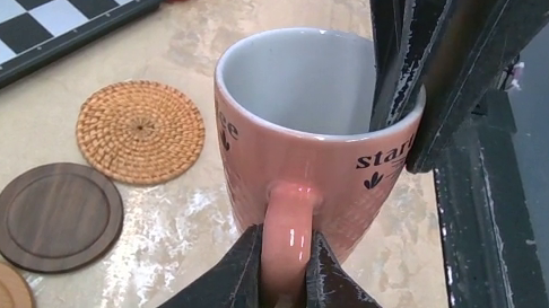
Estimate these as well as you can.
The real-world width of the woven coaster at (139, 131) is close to 10.5 centimetres.
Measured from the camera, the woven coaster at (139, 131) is 38.5 centimetres away.
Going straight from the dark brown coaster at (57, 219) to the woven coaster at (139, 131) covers 9.9 centimetres.
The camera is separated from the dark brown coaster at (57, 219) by 32.9 centimetres.
